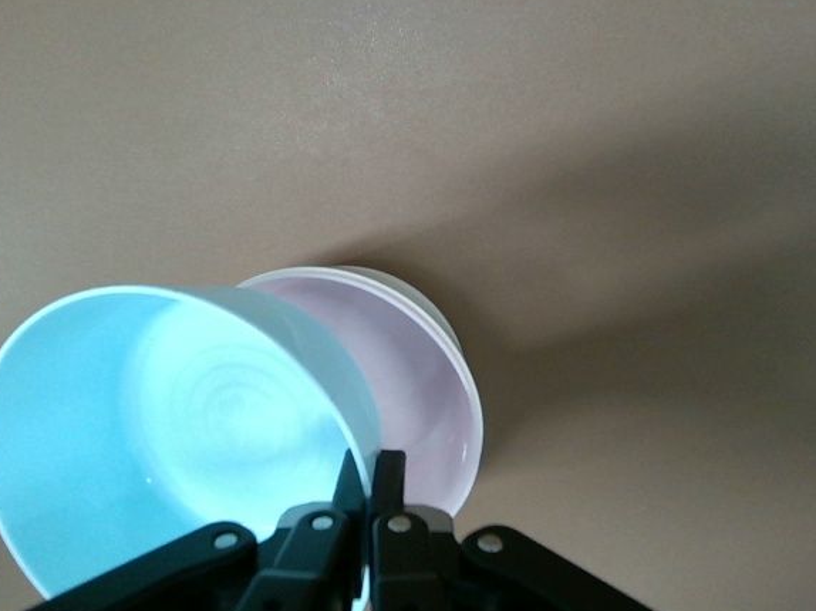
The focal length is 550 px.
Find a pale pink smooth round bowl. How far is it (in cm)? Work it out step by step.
Position in the image: (432, 394)
Endpoints: (315, 267), (477, 473)
Span in the image = sqrt((477 - 315)^2 + (473 - 267)^2) = 262 px
True span: about 10.7 cm
Depth = focal length * true span / span in the image = 550 * 10.7 / 262 = 22.5 cm
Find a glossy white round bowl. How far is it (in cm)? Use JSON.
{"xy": [418, 294], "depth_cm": 22.7}
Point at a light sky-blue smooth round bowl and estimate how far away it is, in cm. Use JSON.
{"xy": [169, 436], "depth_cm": 17.8}
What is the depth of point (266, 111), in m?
0.23
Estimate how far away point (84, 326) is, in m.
0.15
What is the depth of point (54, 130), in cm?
24.1
